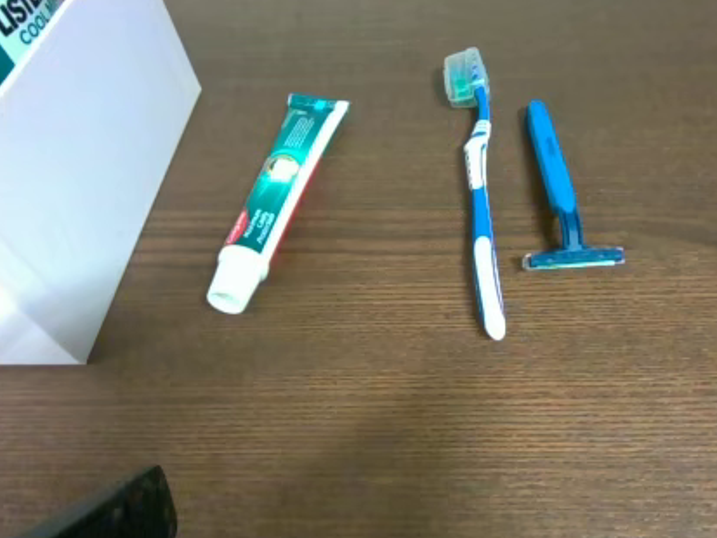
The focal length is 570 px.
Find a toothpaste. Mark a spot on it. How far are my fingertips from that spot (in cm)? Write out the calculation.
Where the fingertips would meet: at (441, 498), depth ≈ 9.5 cm
Toothpaste: at (315, 113), depth ≈ 31.0 cm
Ahead = object depth − fingertip depth = 31.0 − 9.5 = 21.5 cm
Right of the fingertips ≈ -7.0 cm
Down from the fingertips ≈ -13.3 cm
Straight-line distance = √(ahead² + right² + down²) = √(21.5² + (-7.0)² + (-13.3)²) = 26.2 cm
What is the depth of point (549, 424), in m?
0.213
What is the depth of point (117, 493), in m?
0.081
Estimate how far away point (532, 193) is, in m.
0.284
